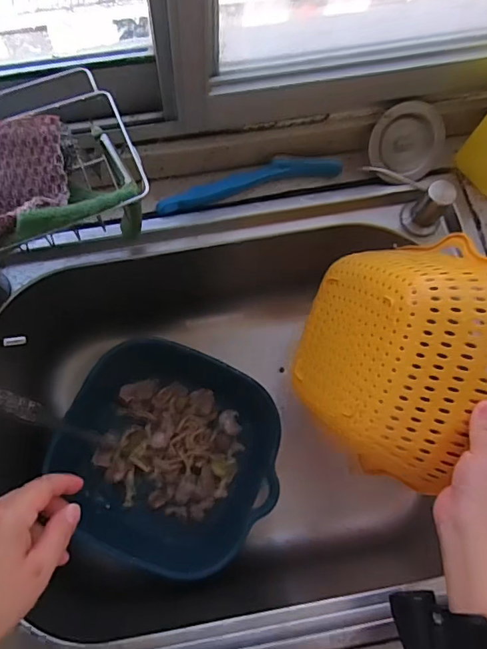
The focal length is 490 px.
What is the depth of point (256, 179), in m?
0.551
